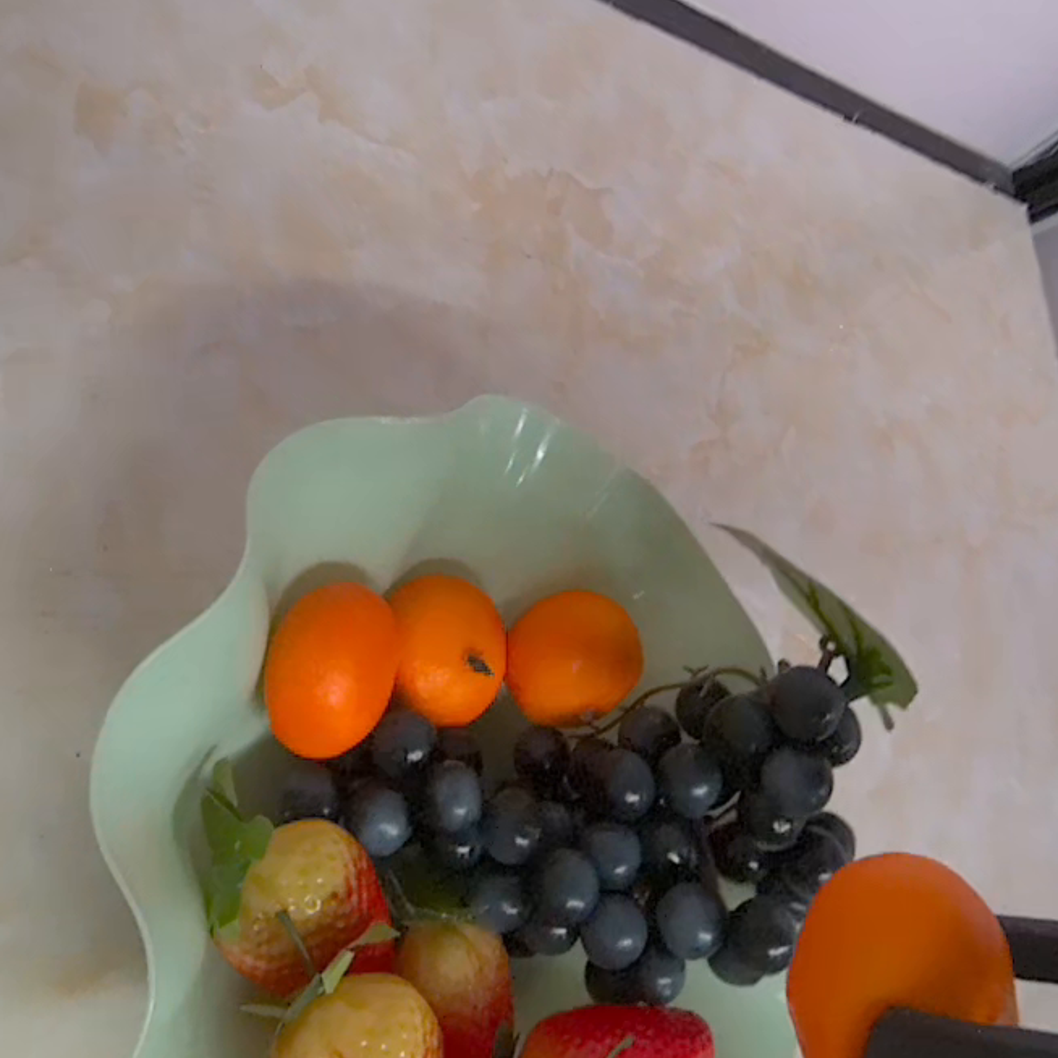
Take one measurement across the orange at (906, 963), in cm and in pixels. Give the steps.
Physical size ≈ 4.0 cm
Opposite edges: (801, 1050), (982, 901)
Size in pixels = √((982 - 801)² + (1050 - 901)²) = 234 px
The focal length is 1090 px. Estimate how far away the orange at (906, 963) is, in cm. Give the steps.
Distance = focal length × physical size / size in pixels = 1090 × 4.0 / 234 = 18.6 cm
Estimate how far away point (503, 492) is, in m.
0.317
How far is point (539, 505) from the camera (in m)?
0.322
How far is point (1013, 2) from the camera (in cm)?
61.6
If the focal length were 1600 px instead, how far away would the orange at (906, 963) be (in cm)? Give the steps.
Distance = focal length × physical size / size in pixels = 1600 × 4.0 / 234 = 27.4 cm
